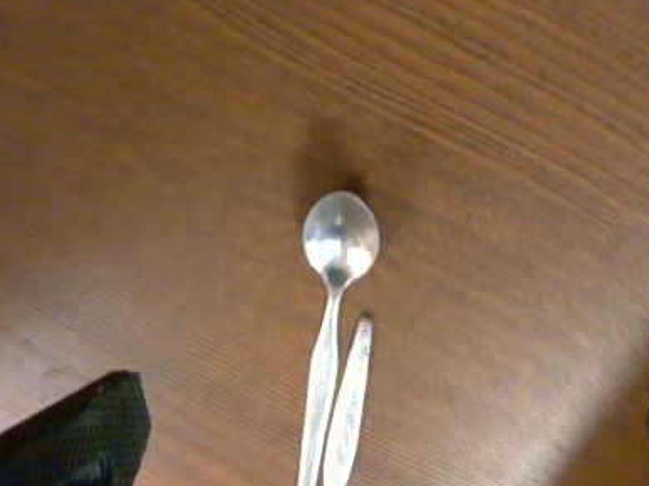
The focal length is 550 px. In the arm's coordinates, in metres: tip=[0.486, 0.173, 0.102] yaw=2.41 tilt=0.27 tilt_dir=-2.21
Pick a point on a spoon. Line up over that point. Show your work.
Spoon: pixel (339, 223)
Where the gripper would land: (408, 241)
Offset right in the image ≈ -0.025 m
Offset up in the image ≈ 0.008 m
Image right, in the arm's axes = (cos(yaw), sin(yaw)) = (cos(2.41), sin(2.41)) = (-0.744, 0.668)
Image up, in the arm's axes = (-sin(yaw), cos(yaw)) = (-0.668, -0.744)
Move = offset right * image right + offset up * image up = -0.025 * (-0.744, 0.668) + 0.008 * (-0.668, -0.744) = (0.013, -0.023) m
Goal = tip + move = (0.486, 0.173) + (0.013, -0.023) = (0.499, 0.150) m
Distance to move = sqrt(0.013^2 + (-0.023)^2) = 0.026 m
Lined up to begin with (within 0.02 m)? 0.026 >= 0.02, so no
